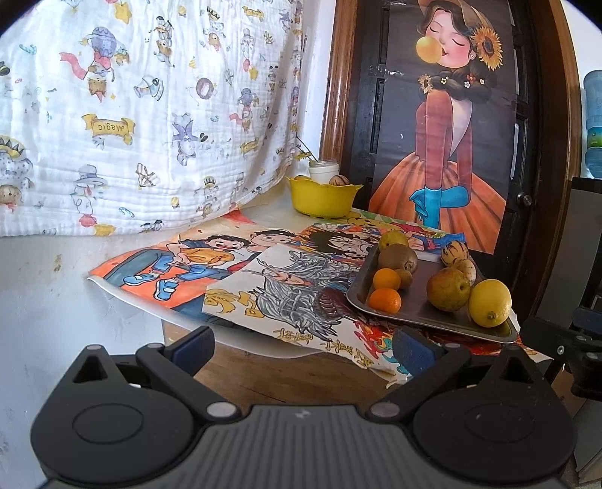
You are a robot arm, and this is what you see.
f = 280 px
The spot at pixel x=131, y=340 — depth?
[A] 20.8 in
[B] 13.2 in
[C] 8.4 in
B
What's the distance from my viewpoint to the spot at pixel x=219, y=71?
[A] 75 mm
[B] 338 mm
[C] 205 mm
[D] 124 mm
B
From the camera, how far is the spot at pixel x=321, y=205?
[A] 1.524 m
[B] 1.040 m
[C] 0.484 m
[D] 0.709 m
D
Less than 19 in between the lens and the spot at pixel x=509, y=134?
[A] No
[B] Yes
A
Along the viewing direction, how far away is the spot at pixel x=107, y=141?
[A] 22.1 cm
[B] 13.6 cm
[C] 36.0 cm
A
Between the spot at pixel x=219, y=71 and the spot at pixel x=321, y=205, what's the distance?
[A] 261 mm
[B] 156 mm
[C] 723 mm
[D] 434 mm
D
